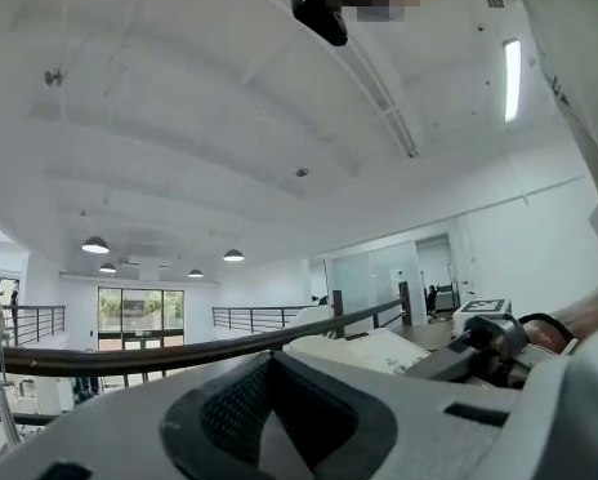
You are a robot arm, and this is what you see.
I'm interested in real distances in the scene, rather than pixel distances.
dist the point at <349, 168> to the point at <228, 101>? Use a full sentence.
A string stretched from the point at <349, 168> to the point at <228, 101> would measure 2.59 m.
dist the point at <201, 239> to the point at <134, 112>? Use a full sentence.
A string stretched from the point at <201, 239> to the point at <134, 112> would measure 4.59 m.
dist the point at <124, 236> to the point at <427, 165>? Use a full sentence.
A string stretched from the point at <124, 236> to the point at <427, 165> would measure 8.10 m.
